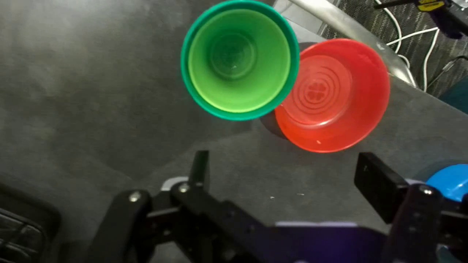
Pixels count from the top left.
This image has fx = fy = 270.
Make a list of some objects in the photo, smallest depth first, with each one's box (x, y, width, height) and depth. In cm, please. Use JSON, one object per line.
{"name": "green cup", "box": [181, 0, 118, 121], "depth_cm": 28.4}
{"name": "red bowl", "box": [275, 39, 115, 114], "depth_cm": 32.2}
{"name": "blue bowl", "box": [426, 164, 42, 38], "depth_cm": 34.3}

